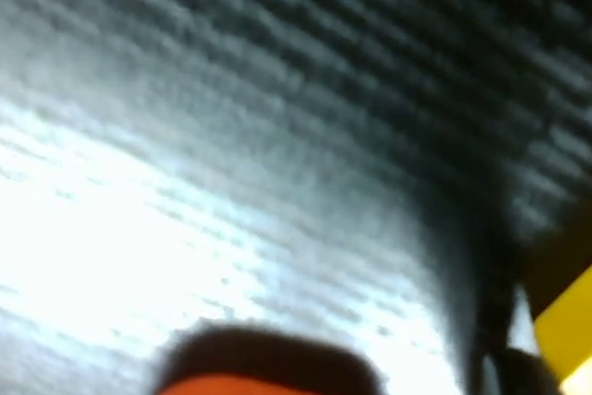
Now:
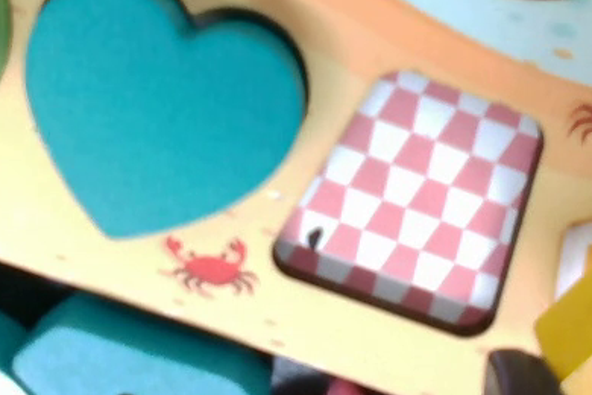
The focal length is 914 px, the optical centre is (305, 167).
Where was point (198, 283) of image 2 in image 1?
out of view
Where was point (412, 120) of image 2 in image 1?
out of view
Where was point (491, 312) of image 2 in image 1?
out of view
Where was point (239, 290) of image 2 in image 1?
out of view
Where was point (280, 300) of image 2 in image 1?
out of view
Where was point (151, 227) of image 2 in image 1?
out of view
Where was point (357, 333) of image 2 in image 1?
out of view
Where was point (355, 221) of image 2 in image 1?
out of view
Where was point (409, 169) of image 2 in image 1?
out of view
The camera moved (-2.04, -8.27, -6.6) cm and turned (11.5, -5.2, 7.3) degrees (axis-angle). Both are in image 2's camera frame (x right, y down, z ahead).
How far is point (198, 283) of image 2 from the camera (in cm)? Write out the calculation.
In image 1: out of view, so can't triangulate
Depth: about 13.5 cm
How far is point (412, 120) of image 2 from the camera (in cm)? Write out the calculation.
In image 1: out of view, so can't triangulate
Depth: about 12.9 cm
